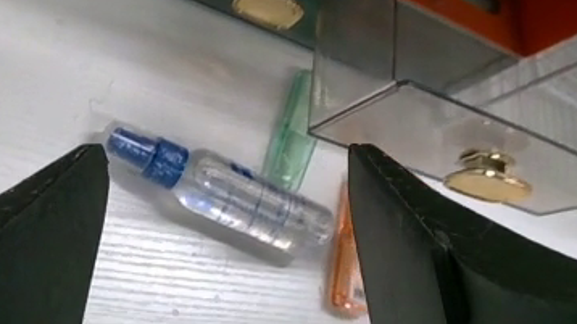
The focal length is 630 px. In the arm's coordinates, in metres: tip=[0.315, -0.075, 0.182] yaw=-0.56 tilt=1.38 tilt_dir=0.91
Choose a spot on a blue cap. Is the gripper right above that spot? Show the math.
Blue cap: pixel (158, 160)
Spot straight below the gripper: (47, 276)
Gap right in the picture ≈ 0.041 m
Gap up in the picture ≈ 0.055 m
Picture right, in the arm's axes = (cos(yaw), sin(yaw)) = (cos(-0.56), sin(-0.56)) = (0.847, -0.531)
Picture up, in the arm's axes = (-sin(yaw), cos(yaw)) = (0.531, 0.847)
Move = gap right × picture right + gap up × picture up = 0.041 × (0.847, -0.531) + 0.055 × (0.531, 0.847) = (0.064, 0.025) m
New position = tip + move = (0.315, -0.075) + (0.064, 0.025) = (0.379, -0.050) m
Distance to move = √(0.064² + 0.025²) = 0.069 m
Lined up (within 0.02 m)? 0.069 ≥ 0.02, so no
